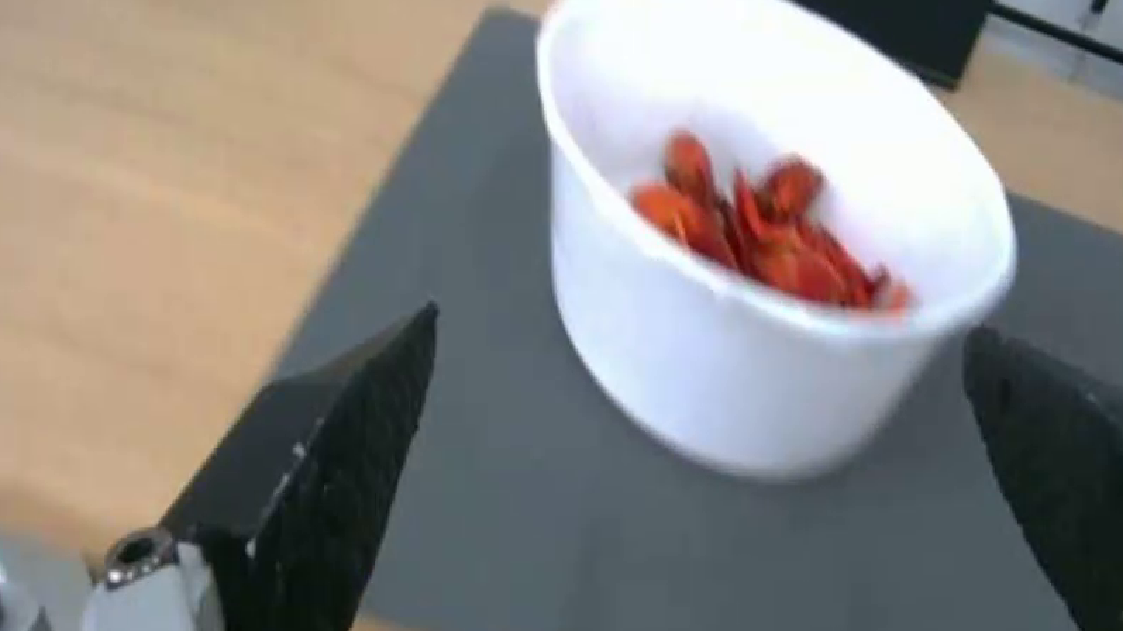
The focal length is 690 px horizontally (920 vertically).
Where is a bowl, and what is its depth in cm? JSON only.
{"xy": [731, 375], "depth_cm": 27.0}
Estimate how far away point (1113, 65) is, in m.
2.903
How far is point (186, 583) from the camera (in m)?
0.073
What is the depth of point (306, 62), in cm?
42.4
